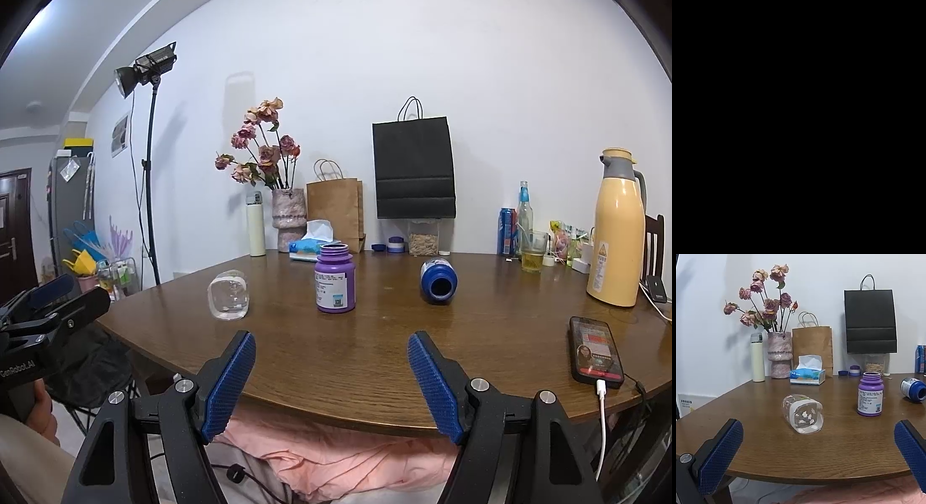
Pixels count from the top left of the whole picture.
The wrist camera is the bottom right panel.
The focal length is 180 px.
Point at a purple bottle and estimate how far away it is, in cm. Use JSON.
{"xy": [870, 394], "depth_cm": 39.7}
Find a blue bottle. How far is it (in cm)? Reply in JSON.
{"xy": [914, 388], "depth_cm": 46.6}
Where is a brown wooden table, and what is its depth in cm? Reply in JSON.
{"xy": [842, 453], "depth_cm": 26.5}
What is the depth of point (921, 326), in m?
0.934
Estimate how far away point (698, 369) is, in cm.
105.8
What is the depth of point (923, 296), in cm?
90.4
